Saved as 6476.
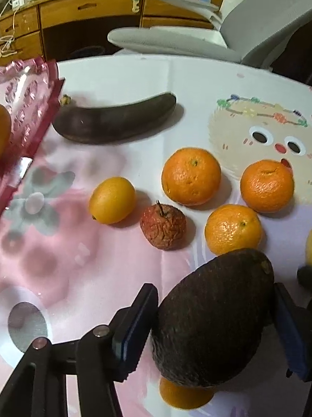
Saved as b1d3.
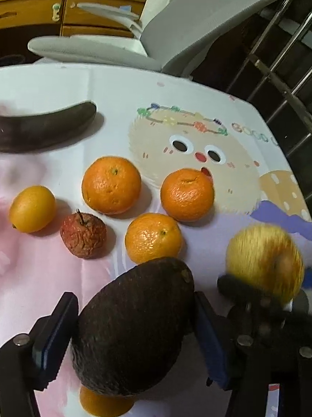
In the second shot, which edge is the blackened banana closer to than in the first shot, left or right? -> Left.
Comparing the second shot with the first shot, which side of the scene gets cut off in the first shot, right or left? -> Right.
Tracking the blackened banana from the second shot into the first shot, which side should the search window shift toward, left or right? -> Right.
